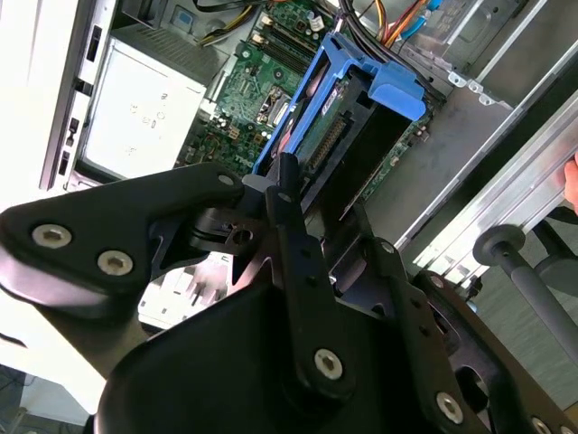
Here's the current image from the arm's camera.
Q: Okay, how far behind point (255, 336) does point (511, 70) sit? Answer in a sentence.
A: The offset in depth of point (511, 70) relative to point (255, 336) is 27.6 centimetres.
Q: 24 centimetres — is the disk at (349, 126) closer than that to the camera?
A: Yes.
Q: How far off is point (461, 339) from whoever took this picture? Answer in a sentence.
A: The distance from the camera to point (461, 339) is 10.5 centimetres.
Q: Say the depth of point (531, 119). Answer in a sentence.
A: The image puts point (531, 119) at a depth of 29.4 centimetres.
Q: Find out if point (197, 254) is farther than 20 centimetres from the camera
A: No.
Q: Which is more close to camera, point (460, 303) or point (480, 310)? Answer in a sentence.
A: Between point (460, 303) and point (480, 310), the one that comes first in depth is point (460, 303).
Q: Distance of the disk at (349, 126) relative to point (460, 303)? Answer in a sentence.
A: Going straight from point (460, 303) to the disk at (349, 126) covers 7.1 centimetres.
